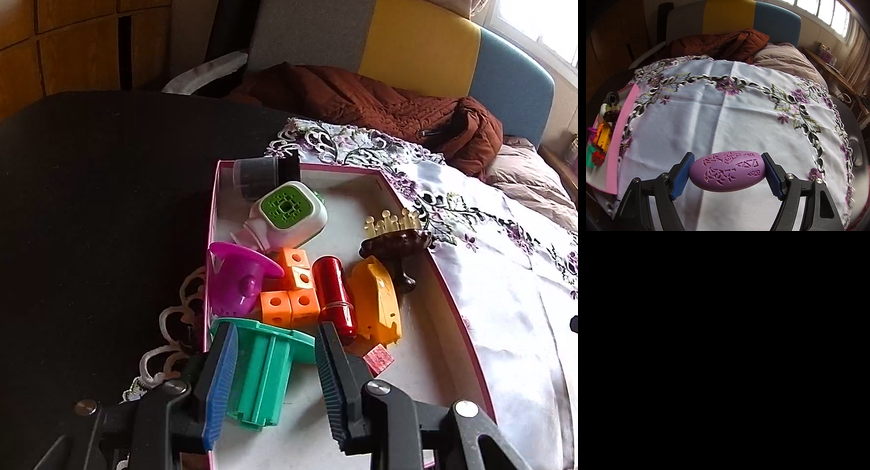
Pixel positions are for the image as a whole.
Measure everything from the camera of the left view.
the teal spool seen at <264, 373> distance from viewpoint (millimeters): 151
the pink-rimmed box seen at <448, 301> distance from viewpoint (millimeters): 221
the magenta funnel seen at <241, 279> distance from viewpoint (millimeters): 195
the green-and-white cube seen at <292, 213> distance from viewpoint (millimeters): 238
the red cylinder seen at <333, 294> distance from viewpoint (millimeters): 214
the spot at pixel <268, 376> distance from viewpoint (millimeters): 152
